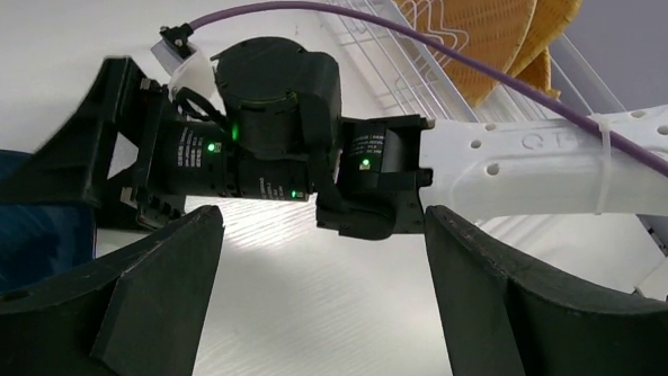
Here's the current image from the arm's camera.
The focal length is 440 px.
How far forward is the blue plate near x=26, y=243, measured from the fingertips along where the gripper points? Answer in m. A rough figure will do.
0.08
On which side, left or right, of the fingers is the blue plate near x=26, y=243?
left
